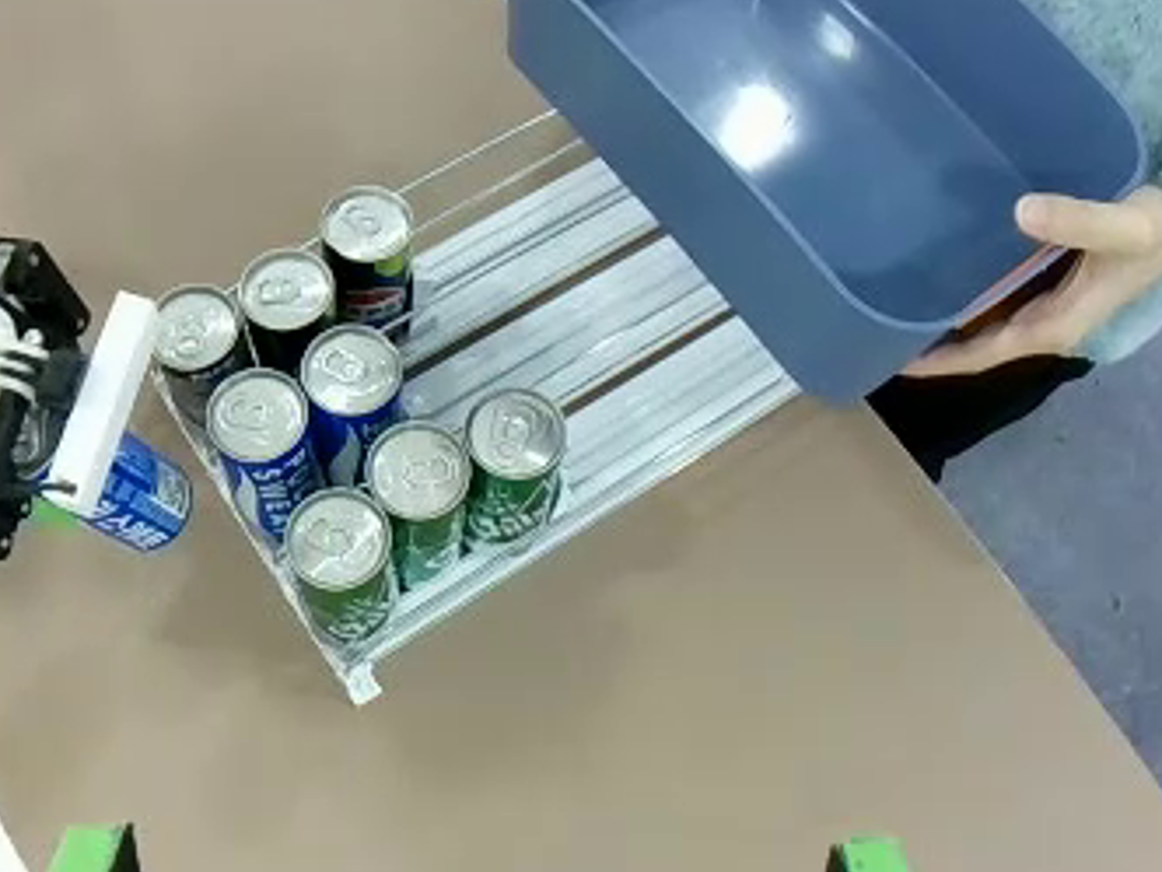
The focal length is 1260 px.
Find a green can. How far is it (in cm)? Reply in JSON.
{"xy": [337, 534], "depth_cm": 60.7}
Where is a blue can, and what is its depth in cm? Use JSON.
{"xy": [145, 506], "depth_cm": 60.7}
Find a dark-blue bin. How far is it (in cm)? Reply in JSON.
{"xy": [803, 75], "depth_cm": 61.0}
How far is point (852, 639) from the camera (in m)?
0.73
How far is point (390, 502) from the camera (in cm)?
61.3
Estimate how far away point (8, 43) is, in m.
0.89
